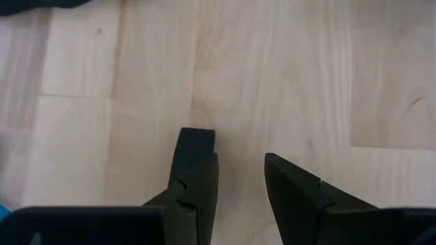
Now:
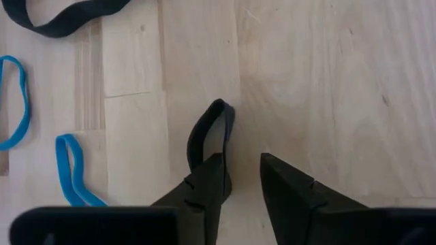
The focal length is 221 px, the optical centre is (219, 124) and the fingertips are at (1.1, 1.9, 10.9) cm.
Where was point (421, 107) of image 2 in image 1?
[334, 152]
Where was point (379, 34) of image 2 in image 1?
[311, 87]
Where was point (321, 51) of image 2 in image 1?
[265, 91]
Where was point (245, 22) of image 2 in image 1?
[204, 51]
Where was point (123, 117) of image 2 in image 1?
[59, 119]
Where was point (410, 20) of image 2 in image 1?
[333, 82]
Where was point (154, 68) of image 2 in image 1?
[105, 75]
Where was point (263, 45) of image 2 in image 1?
[217, 75]
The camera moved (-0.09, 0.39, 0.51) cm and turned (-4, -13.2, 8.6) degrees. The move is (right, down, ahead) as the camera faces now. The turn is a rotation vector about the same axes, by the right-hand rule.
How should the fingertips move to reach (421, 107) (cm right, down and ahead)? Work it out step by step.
Match in image 1: (334, 152)
Lens distortion: small, but the point shifts too little to triangulate reliably
Depth by eye ~ 10.2 cm
Right of the camera = (x - centre x) * depth / focal length = (421 - 219) * 10.2 / 221 = 9.3 cm
Down from the camera = (y - centre y) * depth / focal length = (107 - 124) * 10.2 / 221 = -0.8 cm
Offset = (right, down, depth) - fingertips = (9.3, -0.8, 10.2) - (1.1, 1.9, 10.9) = (8.2, -2.7, -0.7) cm
Is that point where the fingertips would close? no
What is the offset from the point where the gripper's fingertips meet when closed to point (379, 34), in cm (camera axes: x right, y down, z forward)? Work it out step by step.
Match in image 1: (311, 87)
Lens distortion: small
With the camera's turn undone = (311, 87) rotated by (4, 13.2, -8.6) degrees = (371, 45)
Parallax in y = 45 - 34 = 11 px
Pixels from centre = 45 - 124 = -79 px
Depth = (focal length * move down - pixels from centre * move ahead) / parallax = (221 * 0.39 - (-79) * 0.51) / 11 = (86.19 - (-40.29)) / 11 = 126.48 / 11 = 11.5 cm
Right of the camera ~ 8.5 cm
Down from the camera ~ -4.8 cm
Offset = (right, down, depth) - fingertips = (8.5, -4.8, 11.5) - (1.1, 1.9, 10.9) = (7.4, -6.7, 0.6) cm
Is that point where the fingertips would close? no
